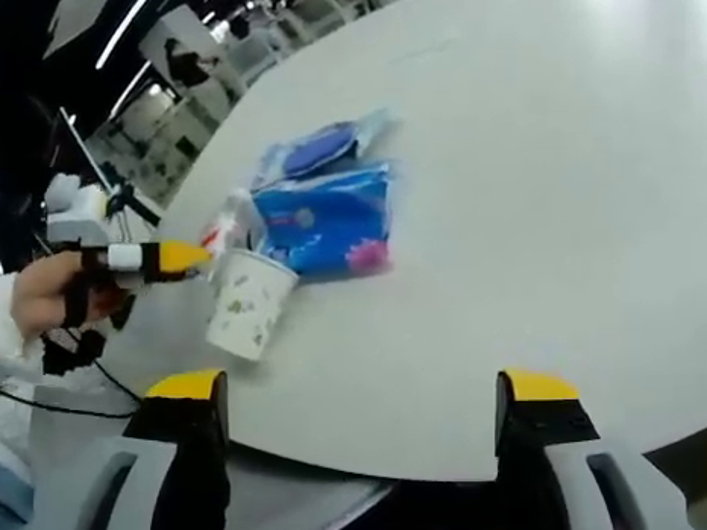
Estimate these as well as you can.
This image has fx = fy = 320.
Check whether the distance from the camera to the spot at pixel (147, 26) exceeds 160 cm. yes
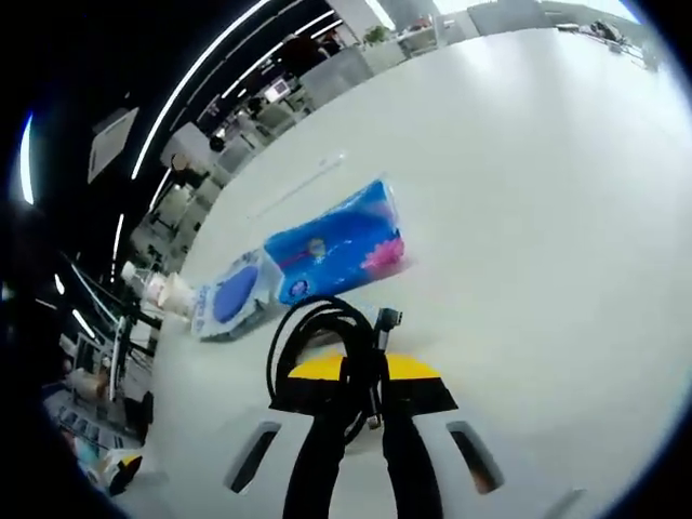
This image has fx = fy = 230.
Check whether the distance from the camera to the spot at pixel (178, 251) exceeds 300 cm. yes
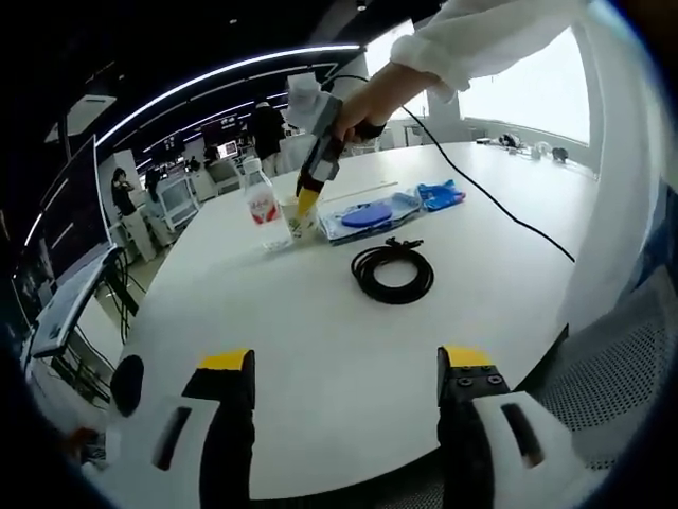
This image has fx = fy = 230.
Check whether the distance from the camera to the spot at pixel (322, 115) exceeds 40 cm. no
